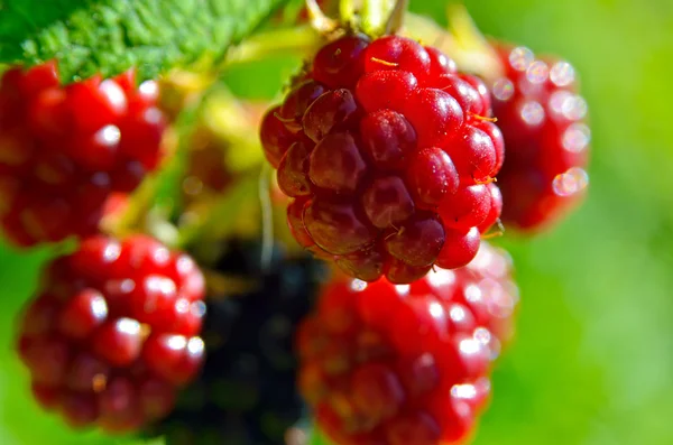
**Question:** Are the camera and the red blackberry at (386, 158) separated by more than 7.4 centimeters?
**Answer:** Yes

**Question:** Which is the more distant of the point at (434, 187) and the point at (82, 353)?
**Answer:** The point at (82, 353) sits farther back.

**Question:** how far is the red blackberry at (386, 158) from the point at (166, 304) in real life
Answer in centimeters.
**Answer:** Just about 4.0 centimeters.

